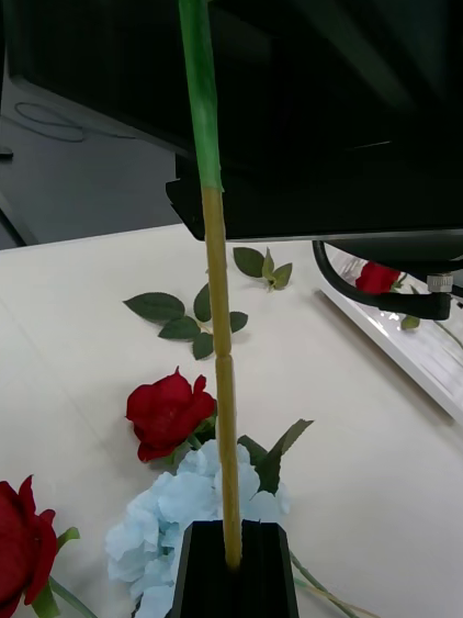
range offset the red flower at (379,277) behind the spot at pixel (104,395) (millimeters): 338
the spot at pixel (8,605) or the spot at pixel (89,160) nearer camera: spot at pixel (8,605)
how much farther the spot at pixel (138,214) is than the spot at pixel (123,355) (millimeters): 1640
more distant of the spot at pixel (117,170) / the spot at pixel (159,510): spot at pixel (117,170)
